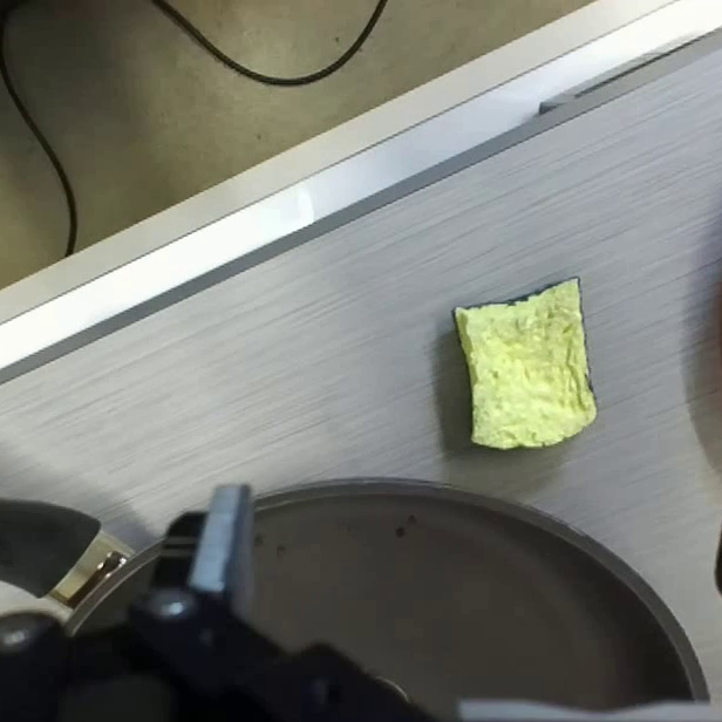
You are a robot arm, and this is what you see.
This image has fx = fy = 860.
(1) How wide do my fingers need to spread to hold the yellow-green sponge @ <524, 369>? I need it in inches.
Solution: approximately 2 inches
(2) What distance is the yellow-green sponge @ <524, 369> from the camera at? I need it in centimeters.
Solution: approximately 36 centimeters
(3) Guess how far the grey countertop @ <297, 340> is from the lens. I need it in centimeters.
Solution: approximately 37 centimeters
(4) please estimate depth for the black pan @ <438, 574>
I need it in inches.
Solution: approximately 16 inches
